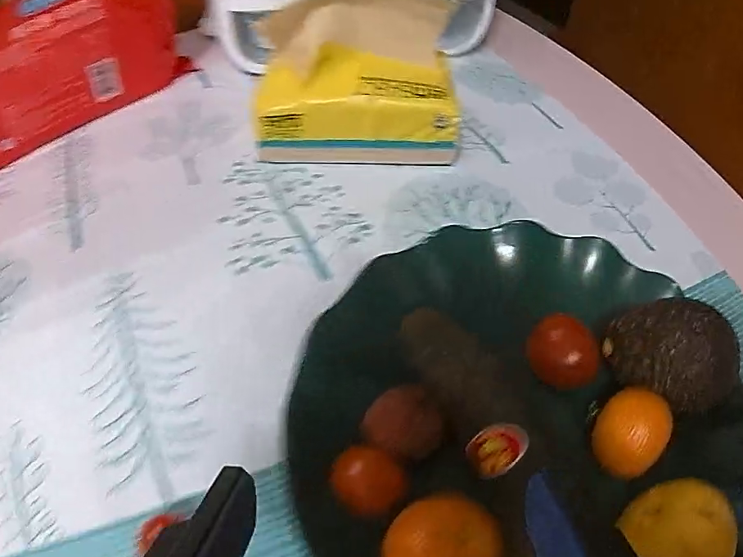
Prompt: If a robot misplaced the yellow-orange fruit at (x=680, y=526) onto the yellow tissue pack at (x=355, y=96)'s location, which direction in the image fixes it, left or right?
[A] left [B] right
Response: [B]

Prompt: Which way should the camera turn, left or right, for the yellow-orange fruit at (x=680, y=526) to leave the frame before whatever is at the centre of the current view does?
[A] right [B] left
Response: [B]

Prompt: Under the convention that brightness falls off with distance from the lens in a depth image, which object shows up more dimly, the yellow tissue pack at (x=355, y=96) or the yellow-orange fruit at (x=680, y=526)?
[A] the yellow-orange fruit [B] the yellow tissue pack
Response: [B]

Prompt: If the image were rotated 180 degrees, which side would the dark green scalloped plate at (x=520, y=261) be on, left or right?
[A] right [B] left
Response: [B]

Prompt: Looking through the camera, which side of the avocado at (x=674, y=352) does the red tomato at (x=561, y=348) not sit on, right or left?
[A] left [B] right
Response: [B]

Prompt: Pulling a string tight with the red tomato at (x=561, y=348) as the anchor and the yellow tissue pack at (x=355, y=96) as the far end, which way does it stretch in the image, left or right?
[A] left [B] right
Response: [A]

